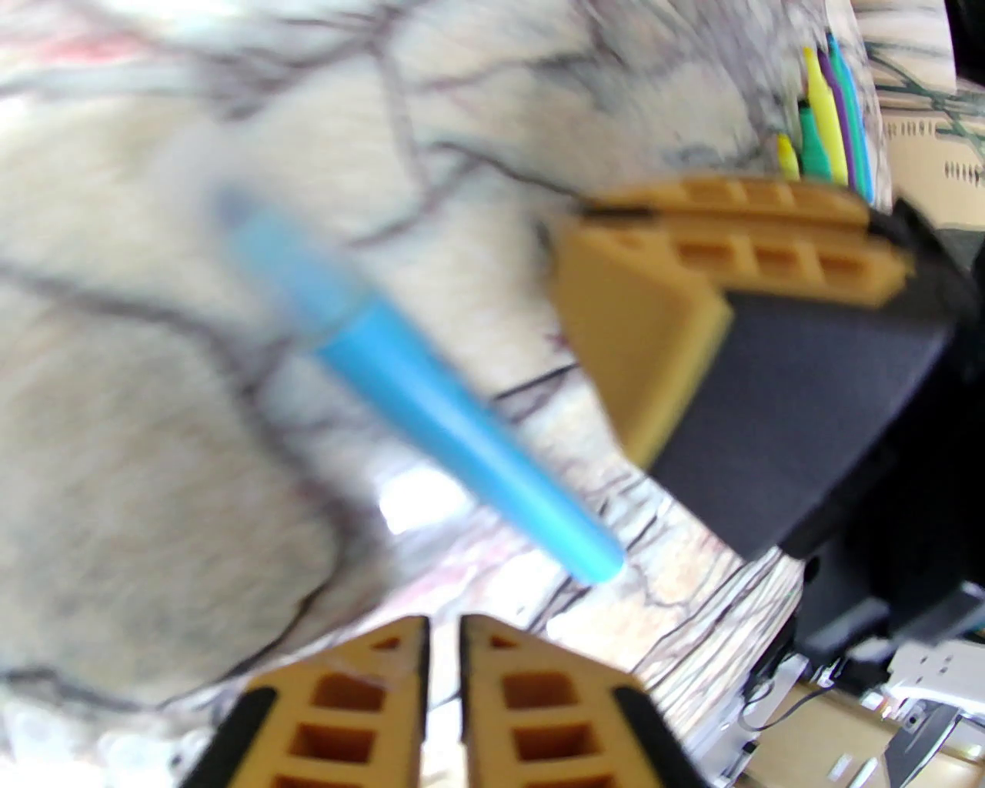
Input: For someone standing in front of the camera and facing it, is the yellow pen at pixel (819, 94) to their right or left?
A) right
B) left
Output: B) left
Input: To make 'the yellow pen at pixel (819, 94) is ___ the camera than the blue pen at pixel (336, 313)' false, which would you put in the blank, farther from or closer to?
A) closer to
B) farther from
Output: A) closer to
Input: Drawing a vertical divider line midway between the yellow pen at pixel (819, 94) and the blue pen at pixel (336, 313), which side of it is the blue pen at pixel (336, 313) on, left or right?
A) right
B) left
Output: B) left
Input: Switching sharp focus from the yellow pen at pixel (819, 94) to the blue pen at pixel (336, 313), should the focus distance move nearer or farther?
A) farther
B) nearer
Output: B) nearer
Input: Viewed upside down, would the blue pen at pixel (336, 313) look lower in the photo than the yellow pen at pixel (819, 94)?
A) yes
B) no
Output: B) no
